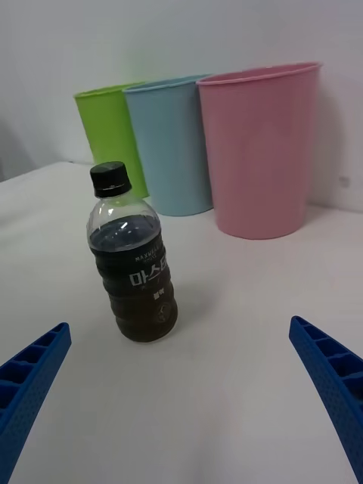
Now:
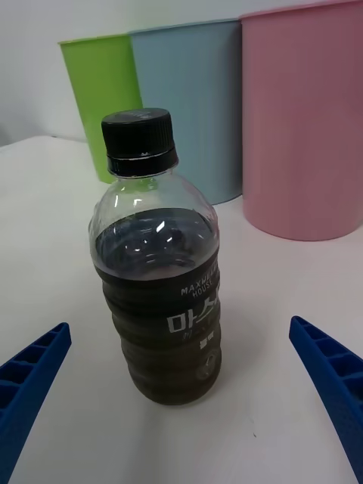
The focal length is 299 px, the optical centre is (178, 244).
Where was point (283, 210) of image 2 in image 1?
[236, 217]
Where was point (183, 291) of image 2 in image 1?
[136, 259]
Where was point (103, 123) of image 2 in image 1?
[90, 172]
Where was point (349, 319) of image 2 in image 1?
[271, 290]
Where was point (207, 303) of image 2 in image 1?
[154, 268]
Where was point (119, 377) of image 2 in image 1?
[110, 328]
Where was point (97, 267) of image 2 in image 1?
[91, 247]
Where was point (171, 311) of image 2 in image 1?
[130, 271]
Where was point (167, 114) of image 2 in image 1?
[122, 165]
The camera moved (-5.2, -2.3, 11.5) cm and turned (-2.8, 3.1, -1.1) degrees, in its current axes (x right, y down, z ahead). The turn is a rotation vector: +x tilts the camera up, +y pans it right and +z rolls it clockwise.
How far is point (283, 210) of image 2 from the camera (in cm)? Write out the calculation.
Match in image 1: (236, 217)
Lens distortion: small
Without the rotation = (236, 217) rotated by (2.8, -3.1, 1.1) degrees = (220, 203)
Shift in x = 220 - 283 = -63 px
Pixels from centre = 220 - 178 = 42 px
Depth = (focal length × move right - pixels from centre × move ahead) / shift = (299 × (-5.2) - 42 × 11.5) / (-63) = (-1554.8 - 483) / (-63) = -2037.8 / (-63) = 32.3 cm
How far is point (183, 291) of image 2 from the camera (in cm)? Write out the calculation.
Match in image 1: (136, 259)
Lens distortion: small
Without the rotation = (136, 259) rotated by (2.8, -3.1, 1.1) degrees = (119, 243)
Shift in x = 119 - 183 = -64 px
Pixels from centre = 119 - 178 = -59 px
Depth = (focal length × move right - pixels from centre × move ahead) / shift = (299 × (-5.2) - (-59) × 11.5) / (-64) = (-1554.8 - (-678.5)) / (-64) = -876.3 / (-64) = 13.7 cm
